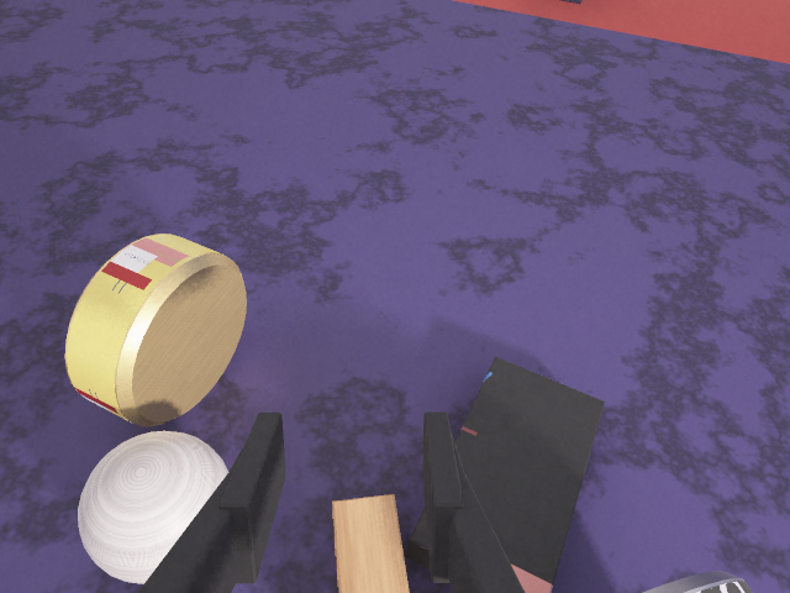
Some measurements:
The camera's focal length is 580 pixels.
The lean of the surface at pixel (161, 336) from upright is 0 degrees.
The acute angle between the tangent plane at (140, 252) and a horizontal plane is 7 degrees.
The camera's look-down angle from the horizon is 47 degrees.
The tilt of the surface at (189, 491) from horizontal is 37 degrees.
